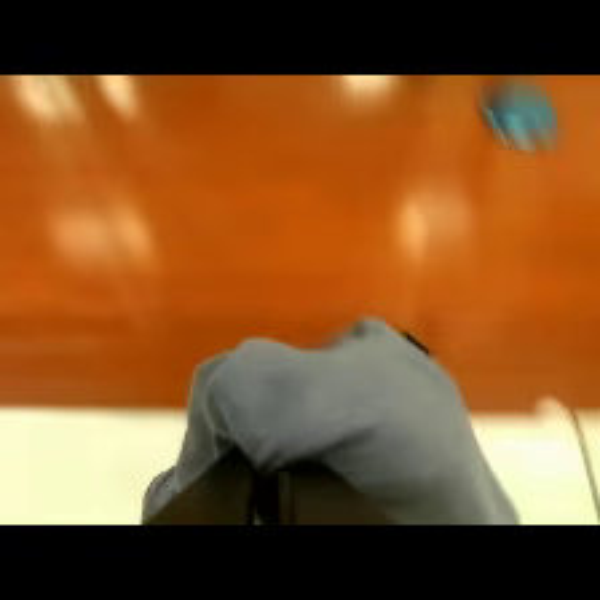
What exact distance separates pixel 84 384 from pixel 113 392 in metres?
0.037

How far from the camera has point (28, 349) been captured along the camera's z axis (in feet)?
2.355

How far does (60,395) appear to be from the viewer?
710 millimetres

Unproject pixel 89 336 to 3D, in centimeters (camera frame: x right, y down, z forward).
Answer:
(-19.8, 0.3, 71.0)

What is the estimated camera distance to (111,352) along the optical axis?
70.6 centimetres

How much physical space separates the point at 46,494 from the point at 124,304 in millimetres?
223

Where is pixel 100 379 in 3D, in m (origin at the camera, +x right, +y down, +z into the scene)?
(-0.184, 0.053, 0.706)

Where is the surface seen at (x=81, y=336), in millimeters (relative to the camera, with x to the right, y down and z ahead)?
(-207, 3, 712)

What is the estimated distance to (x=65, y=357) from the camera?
0.713 m

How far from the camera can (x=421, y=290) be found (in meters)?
0.662

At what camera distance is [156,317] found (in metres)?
0.700

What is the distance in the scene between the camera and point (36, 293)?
2.354 feet

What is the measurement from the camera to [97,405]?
70.4cm

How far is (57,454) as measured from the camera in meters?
0.676

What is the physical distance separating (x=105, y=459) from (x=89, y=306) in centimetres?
17.5

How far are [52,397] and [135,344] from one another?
116 millimetres
